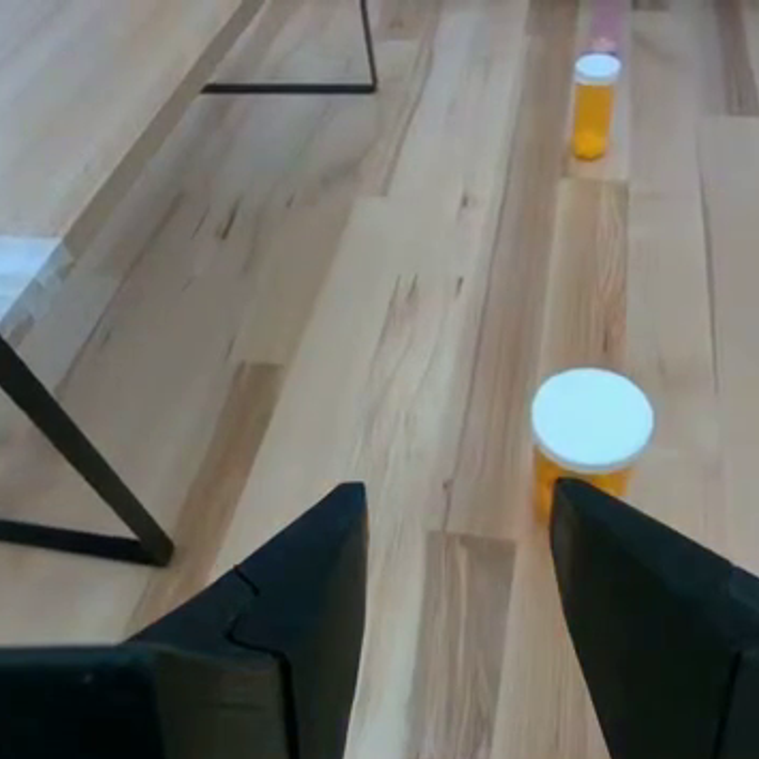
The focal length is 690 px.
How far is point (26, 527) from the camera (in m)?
0.333
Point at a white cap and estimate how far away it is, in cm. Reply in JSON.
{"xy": [589, 409], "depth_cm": 26.3}
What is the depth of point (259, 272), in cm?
43.0
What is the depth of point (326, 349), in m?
0.385
